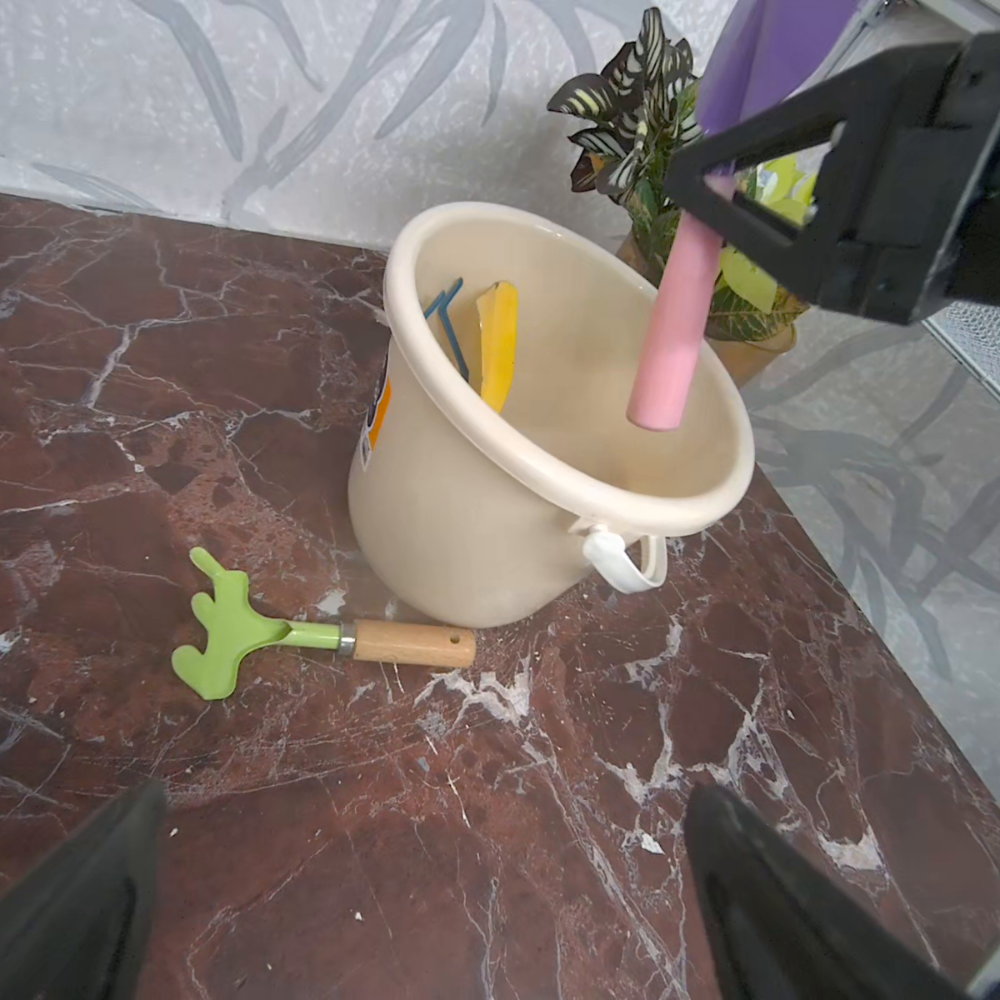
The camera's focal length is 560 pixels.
### When handing tools across in bottom-to-top image order, which of the purple trowel at 671,337 or the green rake at 247,632 passes over first?
The green rake

### Would shifting the gripper slightly leftward, as seen by the camera, bring it nearer to the green rake at 247,632?
Yes

### After the purple trowel at 671,337 and the green rake at 247,632 trade places, the purple trowel at 671,337 ends up on which side of where it started in the image, left or right?
Left

